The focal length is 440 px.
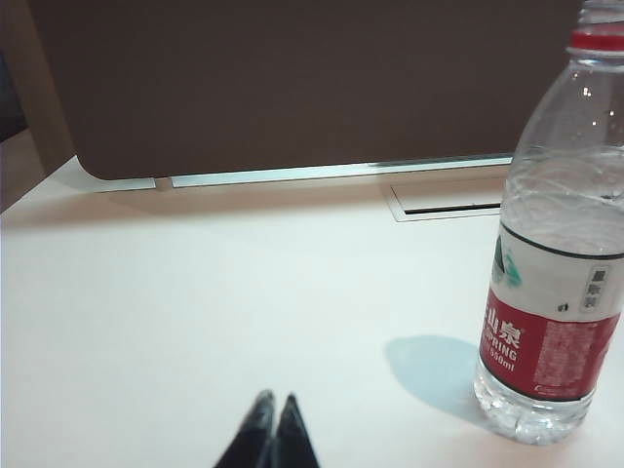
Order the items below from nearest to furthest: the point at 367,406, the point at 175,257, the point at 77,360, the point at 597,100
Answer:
the point at 597,100 < the point at 367,406 < the point at 77,360 < the point at 175,257

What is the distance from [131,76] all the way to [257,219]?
0.239 meters

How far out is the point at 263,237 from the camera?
0.498 meters

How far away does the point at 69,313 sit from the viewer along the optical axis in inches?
15.45

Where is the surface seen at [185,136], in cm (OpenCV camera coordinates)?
(-18.1, -13.4, 59.8)

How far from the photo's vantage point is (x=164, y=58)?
544 mm

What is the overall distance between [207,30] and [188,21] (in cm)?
2.2

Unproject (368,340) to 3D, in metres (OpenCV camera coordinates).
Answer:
(0.037, 0.081, 0.340)

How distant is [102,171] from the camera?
0.618m

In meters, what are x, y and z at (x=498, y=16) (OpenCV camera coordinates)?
(0.217, -0.266, 0.540)

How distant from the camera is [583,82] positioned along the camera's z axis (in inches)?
7.09

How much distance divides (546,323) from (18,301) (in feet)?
1.435

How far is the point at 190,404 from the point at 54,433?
8.5cm

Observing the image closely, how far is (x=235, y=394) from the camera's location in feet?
0.986

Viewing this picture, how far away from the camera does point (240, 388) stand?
0.305 m

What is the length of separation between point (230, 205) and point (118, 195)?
17.5 cm

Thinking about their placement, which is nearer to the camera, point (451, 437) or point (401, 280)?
point (451, 437)

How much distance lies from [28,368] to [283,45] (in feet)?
1.409

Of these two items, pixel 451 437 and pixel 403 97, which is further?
pixel 403 97

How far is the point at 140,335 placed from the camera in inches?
14.16

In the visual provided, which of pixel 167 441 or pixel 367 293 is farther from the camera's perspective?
pixel 367 293

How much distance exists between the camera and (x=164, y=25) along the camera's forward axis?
52.4 centimetres

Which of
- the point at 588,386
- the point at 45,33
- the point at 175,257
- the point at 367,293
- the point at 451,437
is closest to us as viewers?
the point at 588,386
